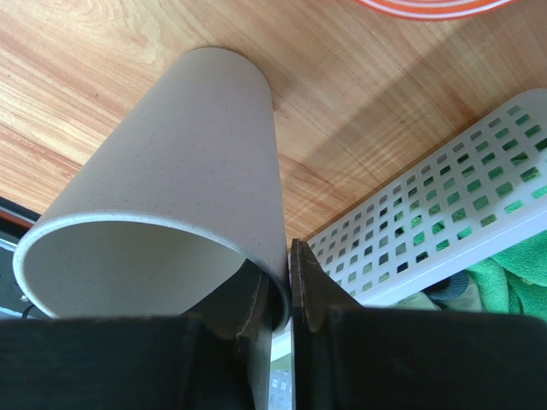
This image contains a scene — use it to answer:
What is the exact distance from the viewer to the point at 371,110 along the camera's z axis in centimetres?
21.4

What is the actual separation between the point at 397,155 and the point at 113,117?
17.6cm

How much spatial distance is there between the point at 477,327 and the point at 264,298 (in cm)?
6.3

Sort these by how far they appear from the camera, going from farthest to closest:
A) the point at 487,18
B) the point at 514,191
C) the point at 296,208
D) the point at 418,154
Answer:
the point at 296,208
the point at 418,154
the point at 487,18
the point at 514,191

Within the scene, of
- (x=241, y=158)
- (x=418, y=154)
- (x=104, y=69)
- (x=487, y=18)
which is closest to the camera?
(x=241, y=158)

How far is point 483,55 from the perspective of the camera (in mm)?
189

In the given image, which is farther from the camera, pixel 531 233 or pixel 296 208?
pixel 296 208

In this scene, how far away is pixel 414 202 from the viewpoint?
201 mm

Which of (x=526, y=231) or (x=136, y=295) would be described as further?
(x=136, y=295)

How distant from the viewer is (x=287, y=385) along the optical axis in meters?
0.349

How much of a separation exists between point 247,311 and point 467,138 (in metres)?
0.180

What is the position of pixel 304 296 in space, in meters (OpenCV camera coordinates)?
(0.007, 0.021, 0.086)

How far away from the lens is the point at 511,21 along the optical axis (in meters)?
0.177

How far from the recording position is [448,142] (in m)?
0.217

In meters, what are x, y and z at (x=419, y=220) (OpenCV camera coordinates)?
(0.074, 0.008, 0.187)

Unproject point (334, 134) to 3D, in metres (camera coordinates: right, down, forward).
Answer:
(0.037, -0.043, 0.226)

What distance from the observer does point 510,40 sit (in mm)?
183

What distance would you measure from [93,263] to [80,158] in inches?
5.28

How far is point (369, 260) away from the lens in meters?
0.193

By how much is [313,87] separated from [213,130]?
0.097 meters

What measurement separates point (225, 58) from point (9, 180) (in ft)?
0.616

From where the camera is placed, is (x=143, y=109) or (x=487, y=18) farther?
(x=487, y=18)

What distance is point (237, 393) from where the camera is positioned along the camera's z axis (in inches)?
2.40
